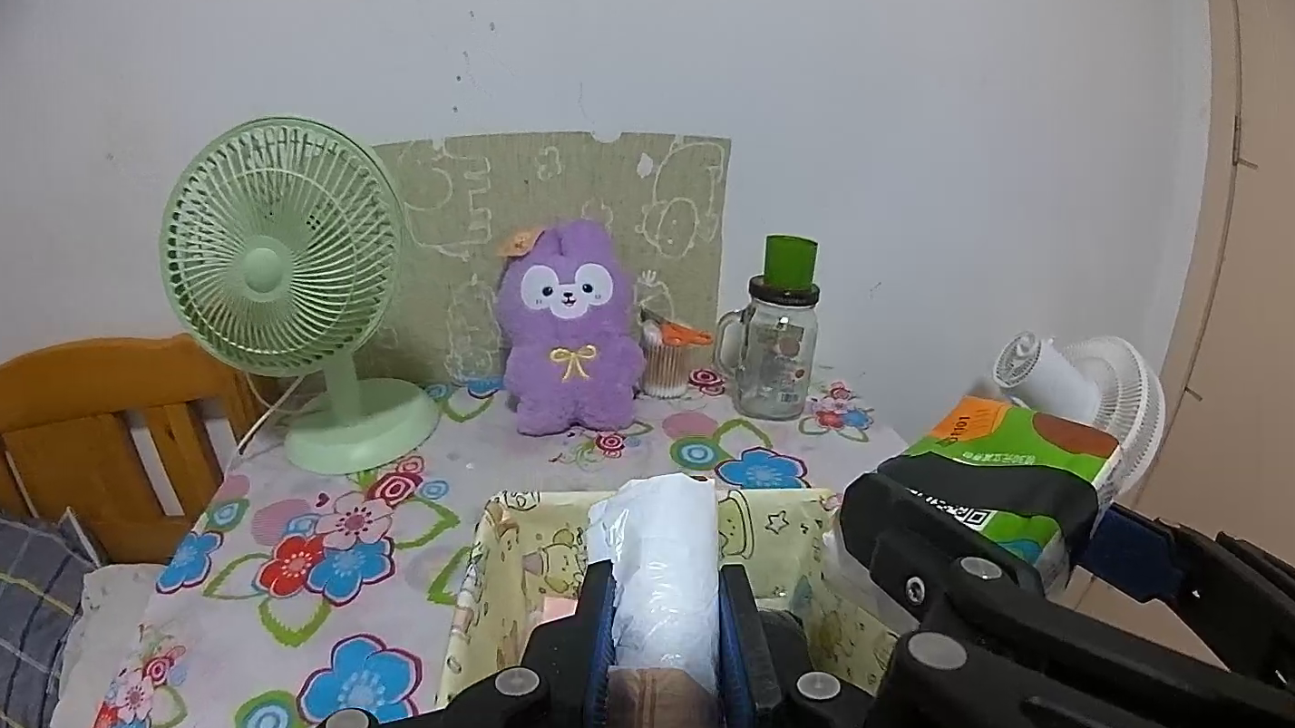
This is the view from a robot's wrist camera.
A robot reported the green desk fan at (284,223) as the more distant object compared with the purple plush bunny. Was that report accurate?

no

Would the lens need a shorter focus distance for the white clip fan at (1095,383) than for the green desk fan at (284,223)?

no

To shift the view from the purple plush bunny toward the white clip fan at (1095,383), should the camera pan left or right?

right

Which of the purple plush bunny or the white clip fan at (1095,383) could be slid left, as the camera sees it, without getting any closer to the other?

the purple plush bunny

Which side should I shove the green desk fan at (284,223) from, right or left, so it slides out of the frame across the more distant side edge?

left

